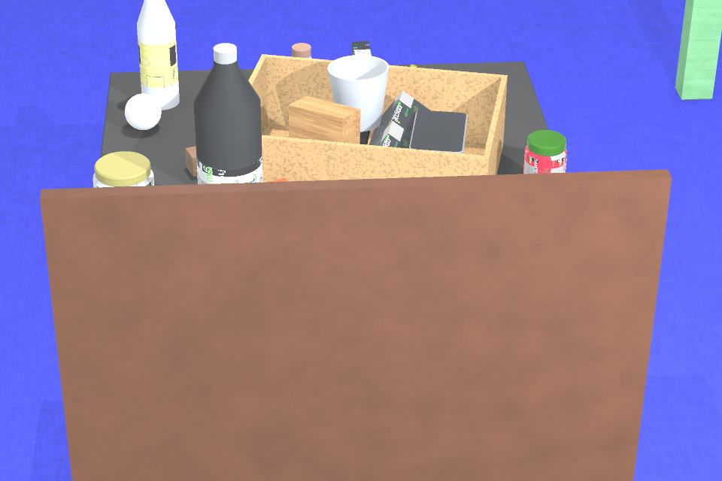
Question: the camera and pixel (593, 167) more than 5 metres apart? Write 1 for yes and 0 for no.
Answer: 0

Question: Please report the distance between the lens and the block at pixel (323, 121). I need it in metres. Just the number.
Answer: 2.38

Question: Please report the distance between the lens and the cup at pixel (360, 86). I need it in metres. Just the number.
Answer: 2.40

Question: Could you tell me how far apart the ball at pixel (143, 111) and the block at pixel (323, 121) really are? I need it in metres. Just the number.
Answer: 0.32

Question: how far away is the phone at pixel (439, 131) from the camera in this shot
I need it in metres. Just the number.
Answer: 2.37

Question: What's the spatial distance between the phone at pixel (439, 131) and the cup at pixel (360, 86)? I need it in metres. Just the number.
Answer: 0.14

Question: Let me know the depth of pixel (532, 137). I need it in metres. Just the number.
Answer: 2.35

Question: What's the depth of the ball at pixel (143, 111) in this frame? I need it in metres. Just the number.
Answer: 2.53

